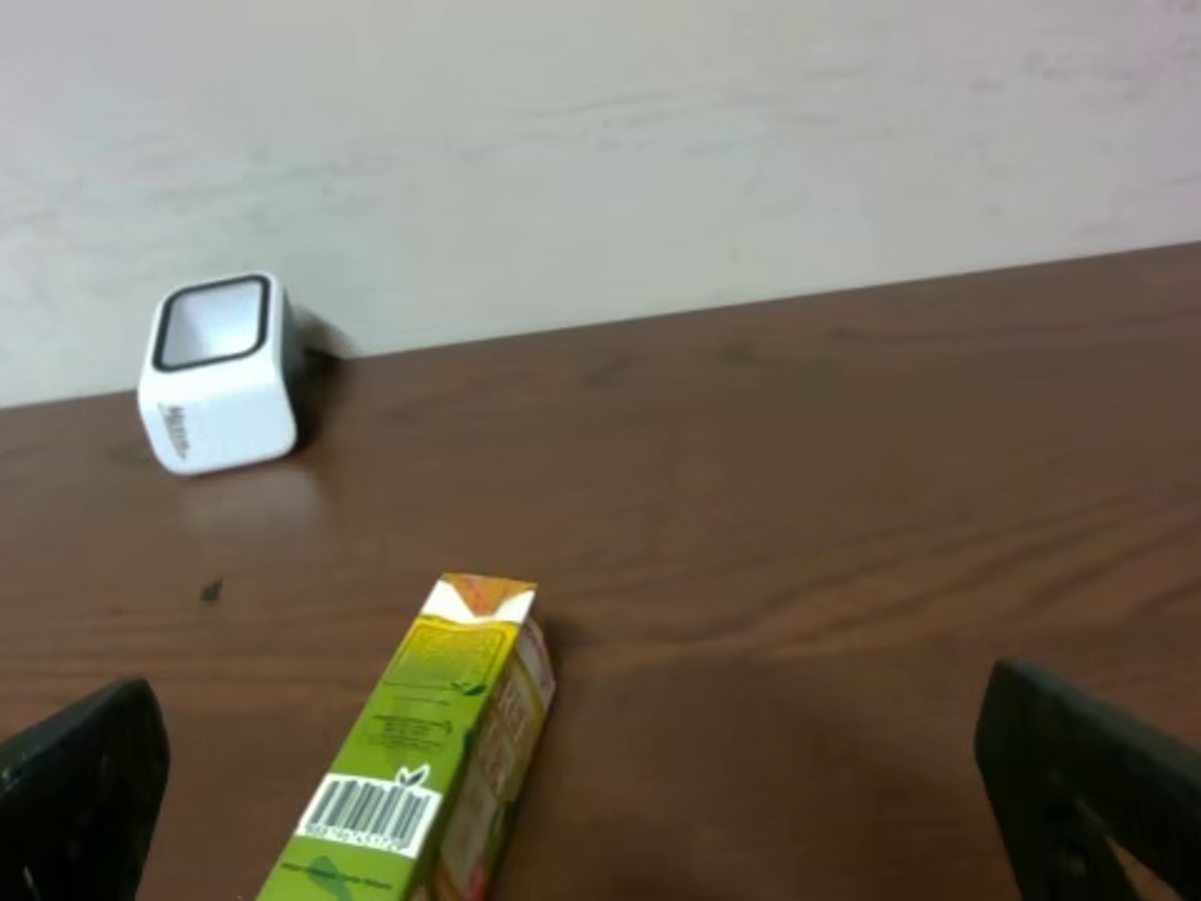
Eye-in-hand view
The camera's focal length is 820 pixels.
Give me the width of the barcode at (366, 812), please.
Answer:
17 mm
